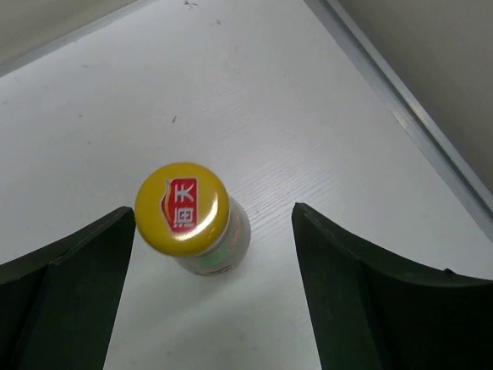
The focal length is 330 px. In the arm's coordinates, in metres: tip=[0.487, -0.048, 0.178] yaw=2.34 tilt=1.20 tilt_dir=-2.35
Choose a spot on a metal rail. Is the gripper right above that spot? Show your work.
Metal rail: pixel (400, 107)
Where the gripper would land: (212, 212)
Offset right in the image ≈ 0.174 m
Offset up in the image ≈ 0.132 m
Image right, in the arm's axes = (cos(yaw), sin(yaw)) = (cos(2.34), sin(2.34)) = (-0.696, 0.718)
Image up, in the arm's axes = (-sin(yaw), cos(yaw)) = (-0.718, -0.696)
Move = offset right × image right + offset up × image up = 0.174 × (-0.696, 0.718) + 0.132 × (-0.718, -0.696) = (-0.216, 0.033) m
Target = tip + move = (0.487, -0.048) + (-0.216, 0.033) = (0.271, -0.015) m
Distance to move = √((-0.216)² + 0.033²) = 0.219 m
Lined up (within 0.02 m)? 0.219 ≥ 0.02, so no
